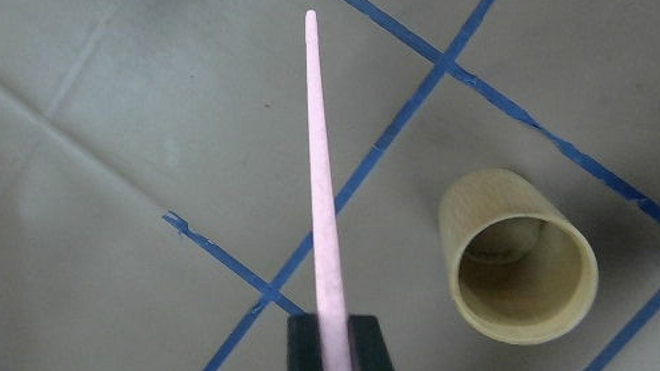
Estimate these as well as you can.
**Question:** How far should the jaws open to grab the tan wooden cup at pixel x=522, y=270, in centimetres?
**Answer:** 8.2 centimetres.

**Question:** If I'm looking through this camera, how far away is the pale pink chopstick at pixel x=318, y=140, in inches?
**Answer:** 9.5 inches.

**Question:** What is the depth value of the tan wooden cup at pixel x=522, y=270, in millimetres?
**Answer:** 453 millimetres.

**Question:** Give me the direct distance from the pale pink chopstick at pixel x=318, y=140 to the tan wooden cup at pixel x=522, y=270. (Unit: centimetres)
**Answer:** 28.2 centimetres.

